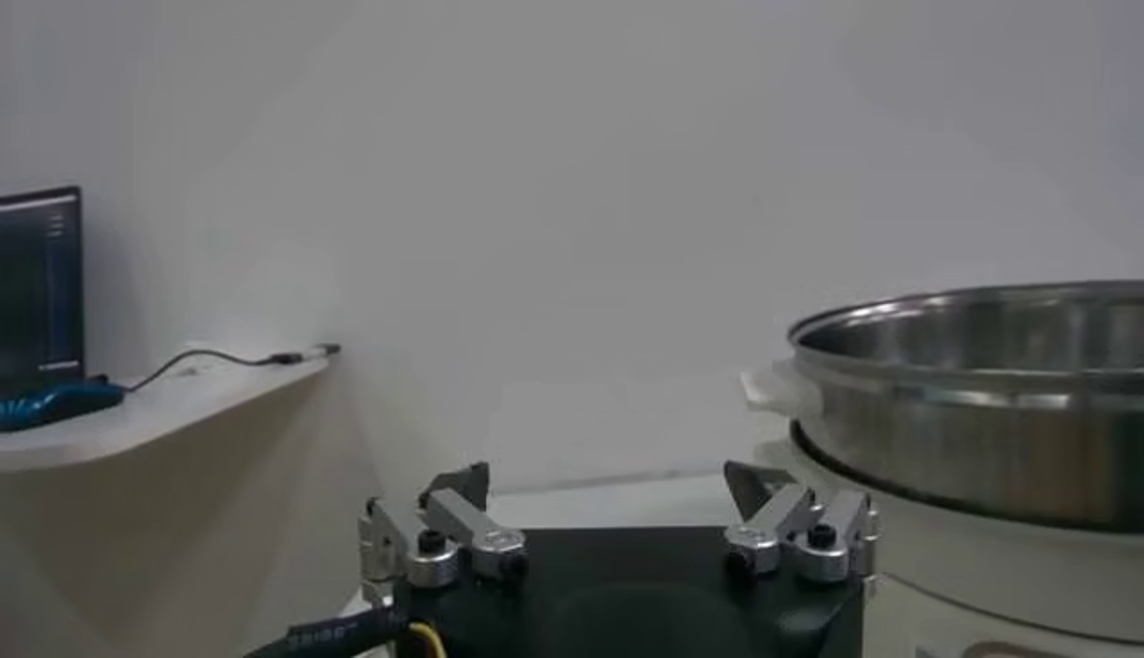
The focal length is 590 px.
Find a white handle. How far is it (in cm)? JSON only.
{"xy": [780, 392], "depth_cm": 37.4}
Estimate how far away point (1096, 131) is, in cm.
63.9
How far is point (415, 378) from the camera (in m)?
0.762
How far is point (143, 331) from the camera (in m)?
0.788
